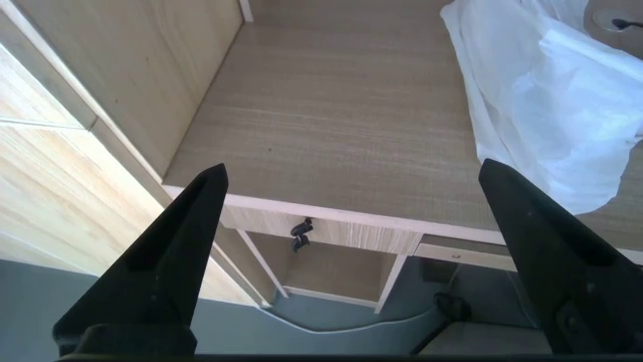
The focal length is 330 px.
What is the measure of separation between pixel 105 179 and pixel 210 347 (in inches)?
30.56

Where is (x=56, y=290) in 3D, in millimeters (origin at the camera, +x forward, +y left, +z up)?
(1108, 906, -349)

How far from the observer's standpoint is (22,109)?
27.7 cm

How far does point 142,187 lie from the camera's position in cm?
37.4

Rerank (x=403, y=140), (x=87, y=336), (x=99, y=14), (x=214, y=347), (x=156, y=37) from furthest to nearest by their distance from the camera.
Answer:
1. (x=214, y=347)
2. (x=403, y=140)
3. (x=156, y=37)
4. (x=99, y=14)
5. (x=87, y=336)

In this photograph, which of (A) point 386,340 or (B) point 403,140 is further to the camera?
(A) point 386,340

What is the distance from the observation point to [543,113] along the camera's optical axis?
27.9cm

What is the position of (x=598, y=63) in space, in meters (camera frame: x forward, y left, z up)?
(0.245, -0.210, 0.094)

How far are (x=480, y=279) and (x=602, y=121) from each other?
2.859 ft

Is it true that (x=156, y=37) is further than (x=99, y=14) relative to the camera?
Yes

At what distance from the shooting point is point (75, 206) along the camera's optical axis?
18.04 inches

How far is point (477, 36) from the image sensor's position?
0.360 meters

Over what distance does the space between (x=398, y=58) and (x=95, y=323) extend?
50.5cm

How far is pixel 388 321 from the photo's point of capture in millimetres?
966

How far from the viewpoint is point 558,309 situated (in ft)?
0.276

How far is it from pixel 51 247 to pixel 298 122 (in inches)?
25.50

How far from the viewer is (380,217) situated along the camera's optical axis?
35.9 cm

